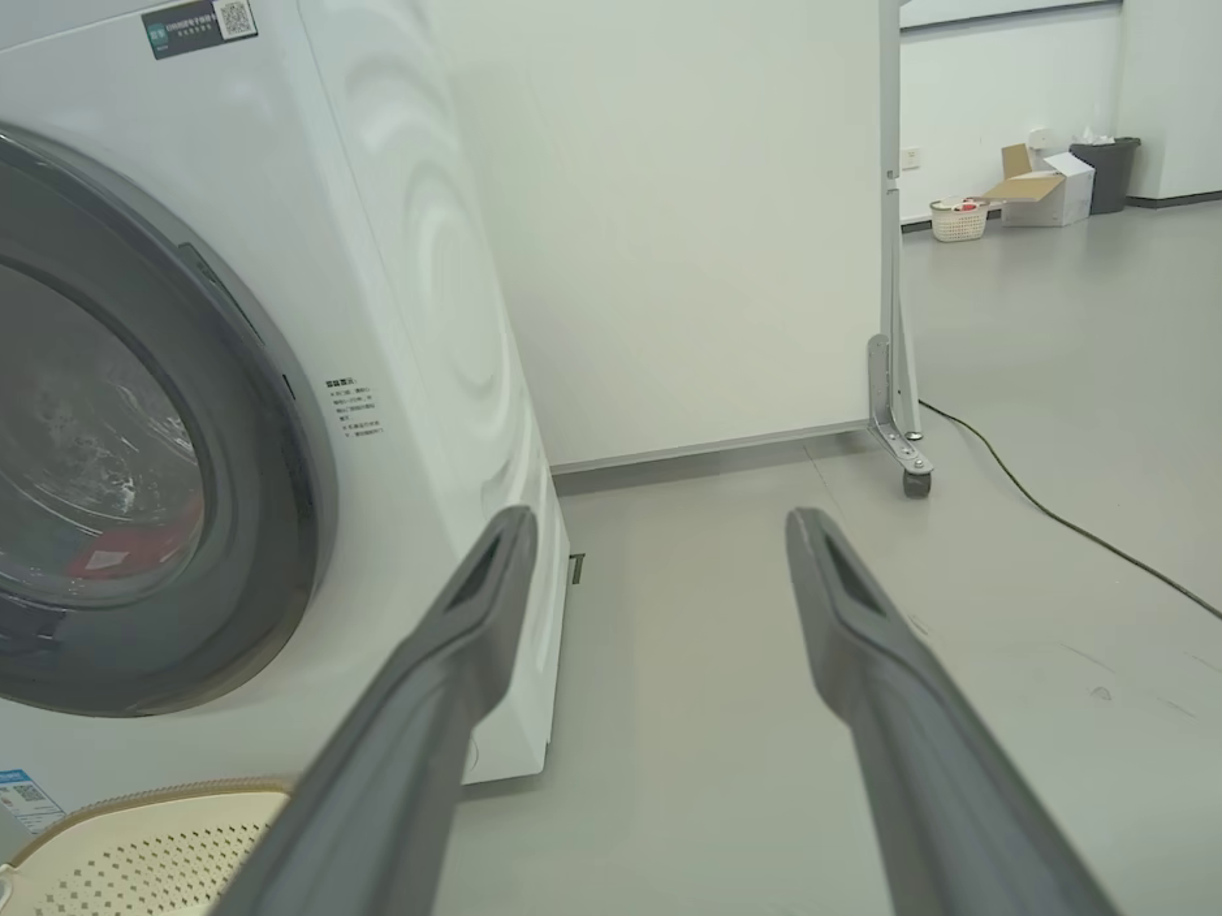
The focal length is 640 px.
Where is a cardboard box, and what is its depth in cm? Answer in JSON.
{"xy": [1049, 197], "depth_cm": 242.4}
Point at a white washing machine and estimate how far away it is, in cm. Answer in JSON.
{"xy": [147, 457], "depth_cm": 48.7}
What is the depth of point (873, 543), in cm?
89.9
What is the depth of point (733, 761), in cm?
62.3
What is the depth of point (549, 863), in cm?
56.4
